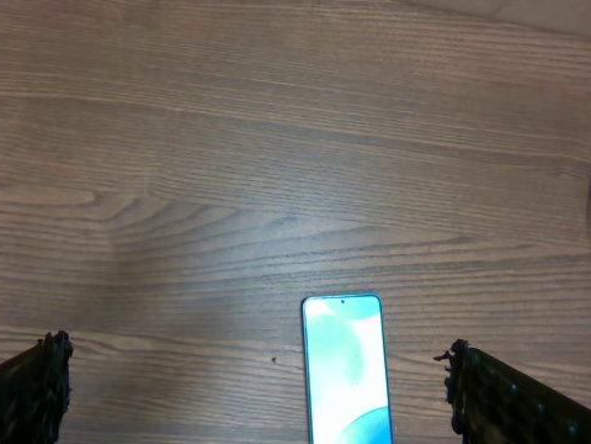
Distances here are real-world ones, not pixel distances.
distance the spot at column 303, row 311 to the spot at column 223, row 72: 0.246 m
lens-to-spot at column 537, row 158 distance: 0.459 m
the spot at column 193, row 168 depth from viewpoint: 0.373 m
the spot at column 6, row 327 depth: 0.315 m
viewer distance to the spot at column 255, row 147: 0.390 m
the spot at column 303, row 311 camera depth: 0.369 m
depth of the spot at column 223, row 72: 0.395 m
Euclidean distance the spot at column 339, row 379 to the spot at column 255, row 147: 0.230 m
